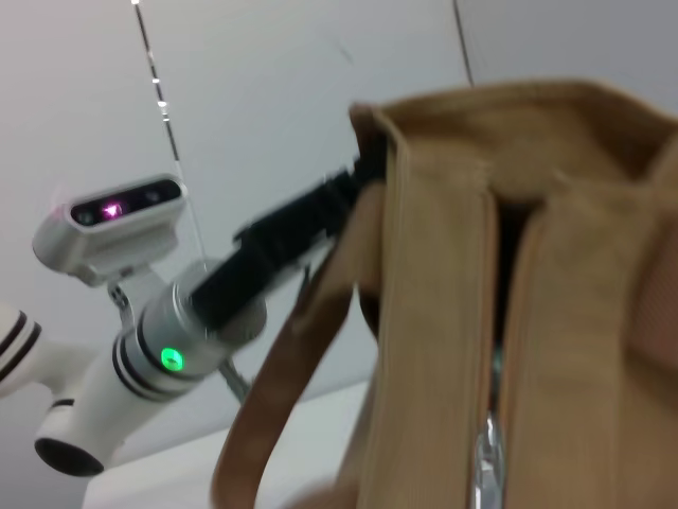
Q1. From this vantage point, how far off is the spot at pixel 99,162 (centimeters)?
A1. about 74.4 cm

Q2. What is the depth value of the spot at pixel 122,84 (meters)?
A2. about 0.748 m

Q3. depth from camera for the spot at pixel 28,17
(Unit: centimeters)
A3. about 71.5 cm

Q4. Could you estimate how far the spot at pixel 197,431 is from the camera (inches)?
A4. about 31.3 in

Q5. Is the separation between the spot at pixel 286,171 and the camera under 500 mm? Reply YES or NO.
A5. NO

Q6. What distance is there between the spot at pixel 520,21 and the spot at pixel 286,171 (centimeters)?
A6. about 33.3 cm

